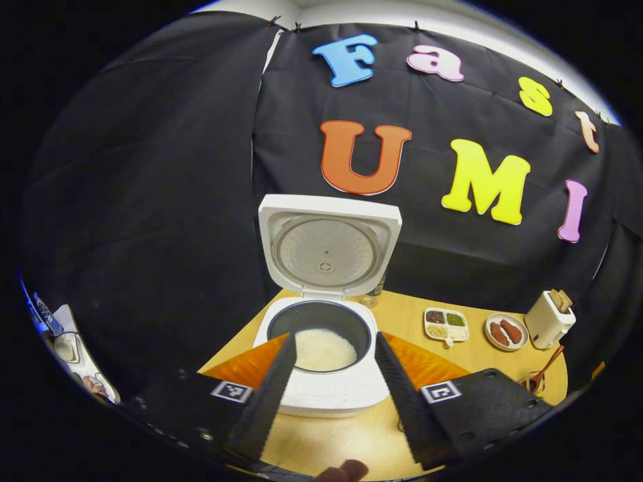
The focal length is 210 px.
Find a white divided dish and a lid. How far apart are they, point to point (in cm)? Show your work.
White divided dish: at (435, 329), depth: about 52.2 cm
Lid: at (328, 235), depth: about 35.1 cm
Difference in the image plane: about 40.6 cm
Depth difference = 52.2 - 35.1 = 17.1 cm
Straight-line distance = sqrt(difference in the image plane^2 + depth difference^2) = sqrt(40.6^2 + 17.1^2) = 44.1 cm
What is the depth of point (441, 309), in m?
0.606
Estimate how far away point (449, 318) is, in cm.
56.4
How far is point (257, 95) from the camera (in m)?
0.547
